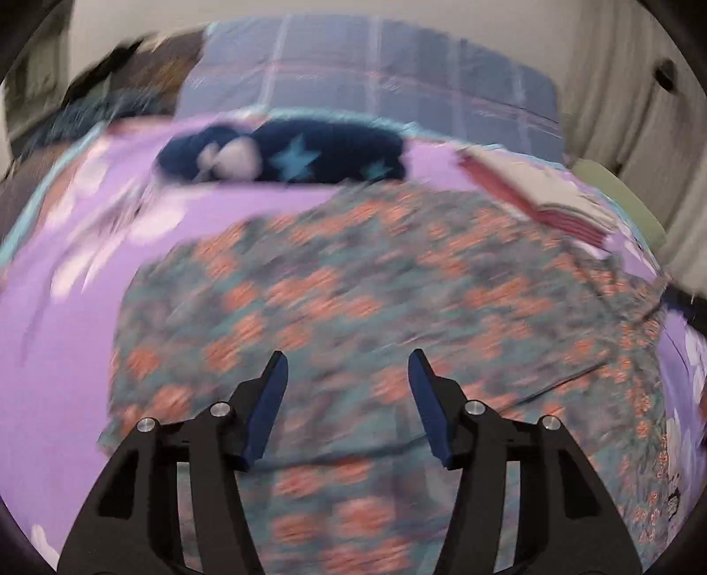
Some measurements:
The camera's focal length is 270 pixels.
Q: What's the camera-distance offset of the spot at pixel (x=252, y=178) beyond the spot at pixel (x=522, y=404)?
A: around 16.4 cm
Q: What's the camera-distance offset of the spot at pixel (x=554, y=326) beyond the spot at pixel (x=156, y=461)?
A: around 12.5 cm
Q: What's the camera-distance offset of the spot at pixel (x=507, y=326) beyond the spot at pixel (x=217, y=375)?
A: around 5.0 cm
Q: Tell me if the spot at pixel (x=436, y=281) is beyond 30 cm from the camera. Return a boolean.
A: false
Q: In three-dimensional space, how far apart are the spot at pixel (x=554, y=326) and the spot at pixel (x=507, y=326)?
A: around 5.6 cm
